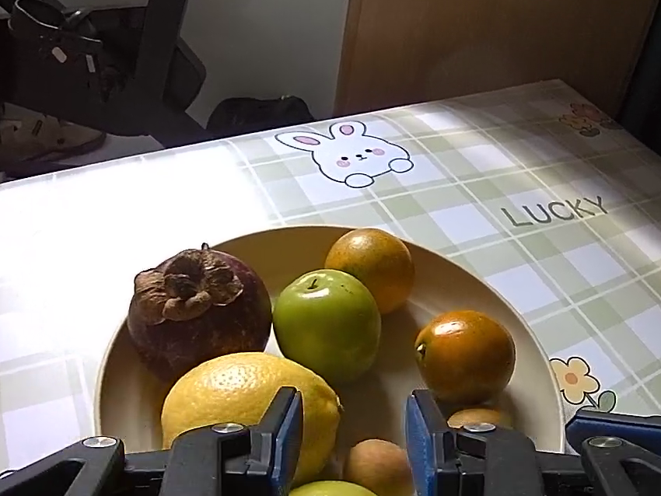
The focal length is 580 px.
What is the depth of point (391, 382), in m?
0.254
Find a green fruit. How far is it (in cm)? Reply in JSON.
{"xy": [325, 320], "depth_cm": 22.4}
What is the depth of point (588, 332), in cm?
29.5
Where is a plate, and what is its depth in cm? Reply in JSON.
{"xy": [282, 253], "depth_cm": 28.4}
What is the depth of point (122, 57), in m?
0.858
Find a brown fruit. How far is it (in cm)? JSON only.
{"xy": [463, 351], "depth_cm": 22.6}
